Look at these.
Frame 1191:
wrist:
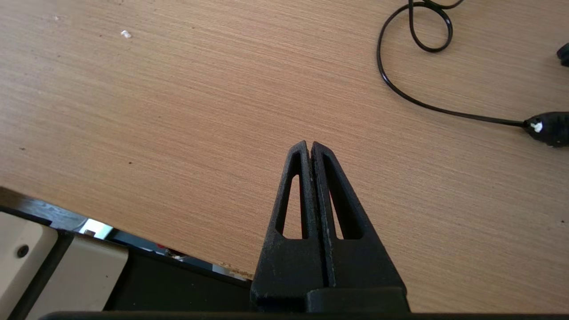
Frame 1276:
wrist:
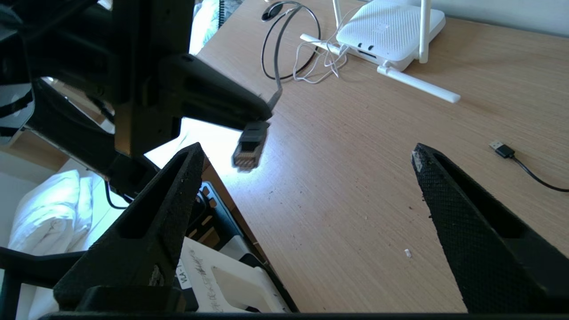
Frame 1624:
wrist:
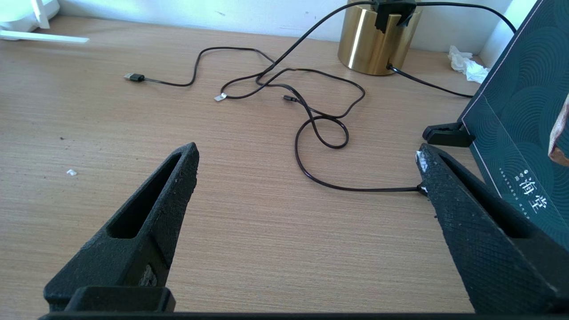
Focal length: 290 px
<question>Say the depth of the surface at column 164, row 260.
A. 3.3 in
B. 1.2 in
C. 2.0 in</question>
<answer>A</answer>
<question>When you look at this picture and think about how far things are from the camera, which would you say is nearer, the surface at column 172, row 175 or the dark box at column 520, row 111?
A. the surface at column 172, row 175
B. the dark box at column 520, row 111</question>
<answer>A</answer>
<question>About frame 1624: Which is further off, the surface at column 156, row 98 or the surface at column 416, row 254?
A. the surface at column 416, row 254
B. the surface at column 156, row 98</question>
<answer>B</answer>
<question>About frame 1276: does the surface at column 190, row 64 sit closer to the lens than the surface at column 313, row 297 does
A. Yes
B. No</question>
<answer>A</answer>
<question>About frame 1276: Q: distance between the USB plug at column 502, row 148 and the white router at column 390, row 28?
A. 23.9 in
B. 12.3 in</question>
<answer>B</answer>
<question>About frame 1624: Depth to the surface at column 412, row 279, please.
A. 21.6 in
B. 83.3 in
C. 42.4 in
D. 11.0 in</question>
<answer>D</answer>
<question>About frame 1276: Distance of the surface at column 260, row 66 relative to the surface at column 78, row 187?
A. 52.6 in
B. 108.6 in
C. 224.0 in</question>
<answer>A</answer>
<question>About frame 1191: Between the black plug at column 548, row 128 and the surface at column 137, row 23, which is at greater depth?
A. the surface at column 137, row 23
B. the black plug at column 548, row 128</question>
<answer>A</answer>
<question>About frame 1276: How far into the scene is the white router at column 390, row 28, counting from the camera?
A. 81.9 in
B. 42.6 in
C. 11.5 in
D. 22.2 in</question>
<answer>D</answer>
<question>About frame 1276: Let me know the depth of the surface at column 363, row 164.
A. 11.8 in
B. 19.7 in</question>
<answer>B</answer>
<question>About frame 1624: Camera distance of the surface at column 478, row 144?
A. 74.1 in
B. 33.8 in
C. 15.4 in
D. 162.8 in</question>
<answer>C</answer>
